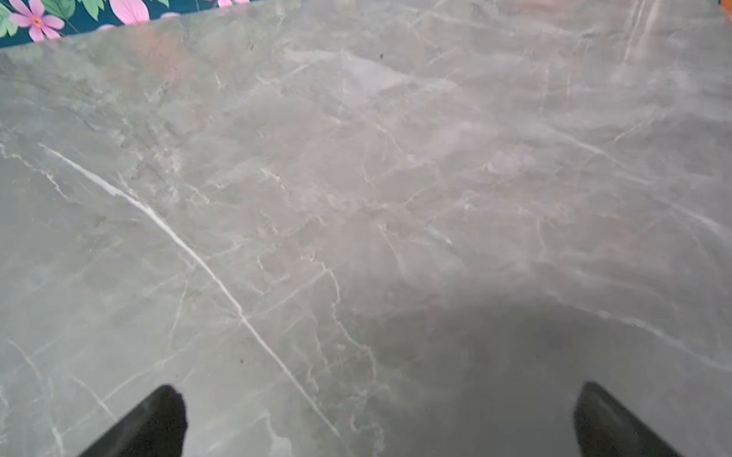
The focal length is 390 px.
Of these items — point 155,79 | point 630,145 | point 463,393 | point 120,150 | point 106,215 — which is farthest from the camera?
point 155,79

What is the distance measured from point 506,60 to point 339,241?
0.174m

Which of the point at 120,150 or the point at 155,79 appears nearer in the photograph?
the point at 120,150

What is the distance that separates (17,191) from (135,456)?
31.6 cm

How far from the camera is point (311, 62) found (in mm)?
316

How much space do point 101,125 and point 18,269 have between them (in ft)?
0.412

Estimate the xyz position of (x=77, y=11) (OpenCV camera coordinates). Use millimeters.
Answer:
(-331, -235, 432)

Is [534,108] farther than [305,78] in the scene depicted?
No

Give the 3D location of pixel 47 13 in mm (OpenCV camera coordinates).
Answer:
(-368, -234, 436)

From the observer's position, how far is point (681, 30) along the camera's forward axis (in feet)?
0.836

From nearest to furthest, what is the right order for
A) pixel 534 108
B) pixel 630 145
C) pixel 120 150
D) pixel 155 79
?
1. pixel 630 145
2. pixel 534 108
3. pixel 120 150
4. pixel 155 79

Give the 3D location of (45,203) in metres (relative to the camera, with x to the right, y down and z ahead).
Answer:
(-0.231, -0.018, 0.288)

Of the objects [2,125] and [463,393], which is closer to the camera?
[463,393]

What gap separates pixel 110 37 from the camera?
0.410m

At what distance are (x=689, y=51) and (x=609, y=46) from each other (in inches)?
1.85

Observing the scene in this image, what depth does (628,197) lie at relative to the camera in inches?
7.94

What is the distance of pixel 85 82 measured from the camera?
368 millimetres

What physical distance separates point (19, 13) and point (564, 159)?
1.949 ft

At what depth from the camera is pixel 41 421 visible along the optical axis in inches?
8.04

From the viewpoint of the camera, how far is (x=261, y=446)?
179 millimetres

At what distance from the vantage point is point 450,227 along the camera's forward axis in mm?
213

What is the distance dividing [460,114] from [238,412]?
201mm

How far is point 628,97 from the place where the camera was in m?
0.234
